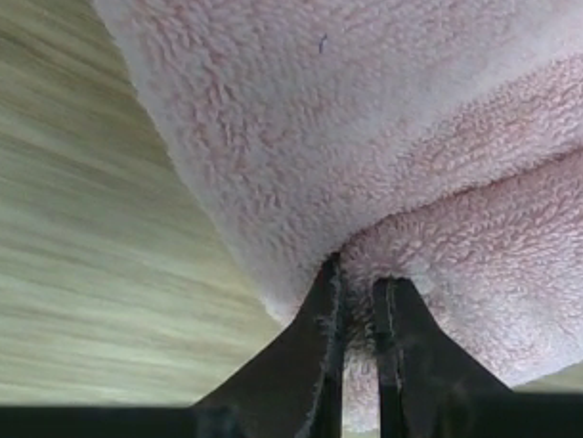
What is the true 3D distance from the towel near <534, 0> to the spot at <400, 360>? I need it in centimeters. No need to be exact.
7cm.
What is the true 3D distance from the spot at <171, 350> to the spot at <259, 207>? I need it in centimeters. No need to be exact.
5cm.
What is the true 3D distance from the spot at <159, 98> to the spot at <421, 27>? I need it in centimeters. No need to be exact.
5cm.
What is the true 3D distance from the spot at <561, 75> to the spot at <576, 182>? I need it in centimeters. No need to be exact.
2cm.
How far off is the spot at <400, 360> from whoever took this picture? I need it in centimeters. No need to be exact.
10cm.
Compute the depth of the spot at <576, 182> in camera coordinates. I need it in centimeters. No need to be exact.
14cm.
